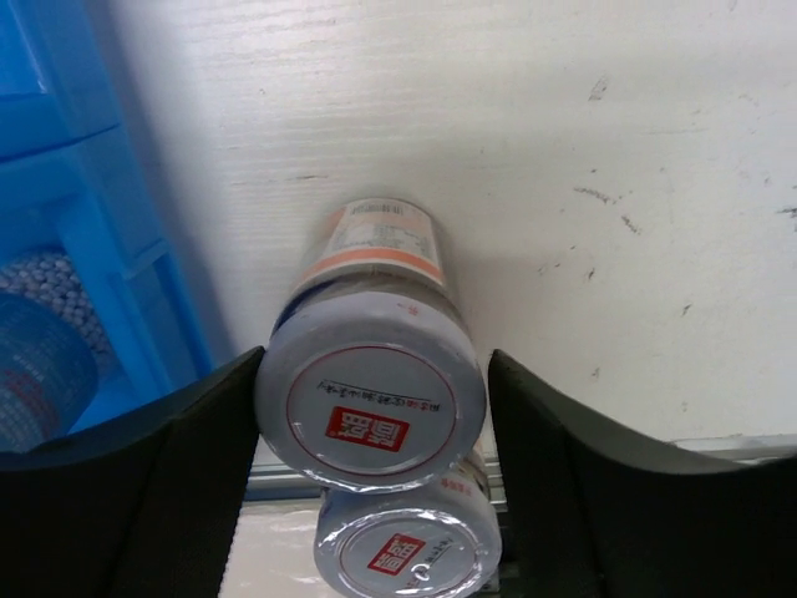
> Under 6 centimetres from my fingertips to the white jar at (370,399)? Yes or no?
Yes
